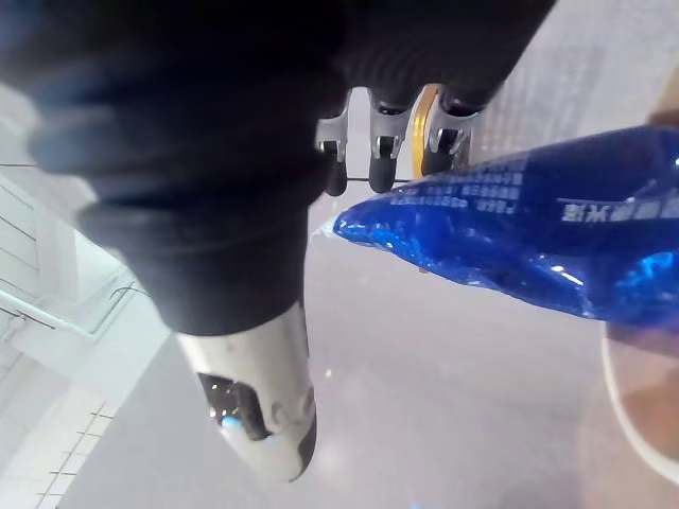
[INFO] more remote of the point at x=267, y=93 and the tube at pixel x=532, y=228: the tube at pixel x=532, y=228
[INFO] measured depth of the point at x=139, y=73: 36 mm
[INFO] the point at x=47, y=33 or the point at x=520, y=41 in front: the point at x=47, y=33
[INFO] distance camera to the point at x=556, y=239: 79 mm
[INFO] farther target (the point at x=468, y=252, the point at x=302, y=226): the point at x=468, y=252
